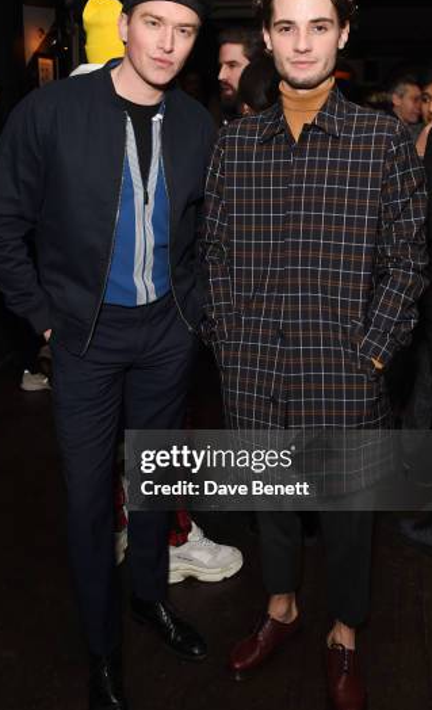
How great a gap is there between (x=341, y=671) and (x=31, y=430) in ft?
7.79

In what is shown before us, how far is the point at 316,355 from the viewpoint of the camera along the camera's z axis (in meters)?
2.04

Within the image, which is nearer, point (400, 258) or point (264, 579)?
point (400, 258)

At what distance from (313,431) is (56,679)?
1042mm

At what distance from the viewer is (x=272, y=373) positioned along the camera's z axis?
2.08 metres

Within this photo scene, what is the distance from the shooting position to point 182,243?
217 cm

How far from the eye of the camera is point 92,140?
1.92 metres

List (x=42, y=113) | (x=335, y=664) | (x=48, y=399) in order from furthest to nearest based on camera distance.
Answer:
(x=48, y=399) → (x=335, y=664) → (x=42, y=113)

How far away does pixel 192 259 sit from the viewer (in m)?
2.32

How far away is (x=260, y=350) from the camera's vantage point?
2.09m

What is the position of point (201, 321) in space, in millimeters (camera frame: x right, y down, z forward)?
(-43, -95, 2275)

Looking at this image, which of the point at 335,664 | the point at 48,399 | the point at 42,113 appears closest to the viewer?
the point at 42,113

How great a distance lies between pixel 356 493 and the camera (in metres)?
2.15

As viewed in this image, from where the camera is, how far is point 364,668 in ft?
7.76

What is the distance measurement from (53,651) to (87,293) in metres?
1.15

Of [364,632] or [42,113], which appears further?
[364,632]

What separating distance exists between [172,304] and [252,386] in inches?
12.5

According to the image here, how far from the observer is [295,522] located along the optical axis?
90.9 inches

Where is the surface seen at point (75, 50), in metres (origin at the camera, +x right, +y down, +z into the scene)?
(-1.43, -3.10, 7.99)

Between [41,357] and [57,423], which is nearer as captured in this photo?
[57,423]

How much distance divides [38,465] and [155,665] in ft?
5.05

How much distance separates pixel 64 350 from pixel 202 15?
2.99 ft

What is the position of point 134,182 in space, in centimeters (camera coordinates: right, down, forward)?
(-20, -43, 198)
